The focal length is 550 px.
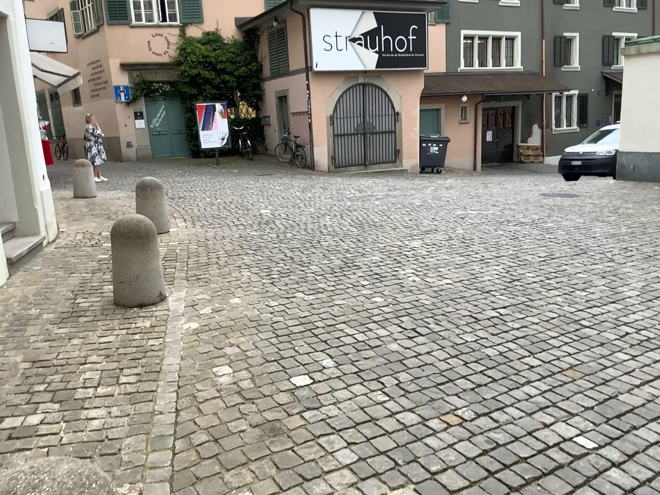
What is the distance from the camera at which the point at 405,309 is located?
4062 mm

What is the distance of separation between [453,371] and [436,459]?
86 cm

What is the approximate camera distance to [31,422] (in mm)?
2596

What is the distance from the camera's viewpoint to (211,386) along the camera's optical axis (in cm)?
292

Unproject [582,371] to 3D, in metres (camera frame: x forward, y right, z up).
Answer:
(3.13, 1.47, -0.70)

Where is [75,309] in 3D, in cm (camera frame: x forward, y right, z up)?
(411, -187, -46)

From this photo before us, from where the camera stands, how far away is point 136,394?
286 centimetres

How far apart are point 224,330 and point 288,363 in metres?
0.69

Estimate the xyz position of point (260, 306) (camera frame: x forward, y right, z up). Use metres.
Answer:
(4.11, -0.48, -0.44)

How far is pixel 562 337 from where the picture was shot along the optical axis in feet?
11.8

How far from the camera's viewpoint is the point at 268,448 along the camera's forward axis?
2.37 metres

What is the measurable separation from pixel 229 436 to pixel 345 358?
97cm

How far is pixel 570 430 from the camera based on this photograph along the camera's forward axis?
2.54m

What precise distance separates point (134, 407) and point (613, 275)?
4246mm

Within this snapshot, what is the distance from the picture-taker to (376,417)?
103 inches

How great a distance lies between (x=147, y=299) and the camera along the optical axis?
4.23 metres

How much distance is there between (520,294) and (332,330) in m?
1.73

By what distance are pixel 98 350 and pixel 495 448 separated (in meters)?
2.37
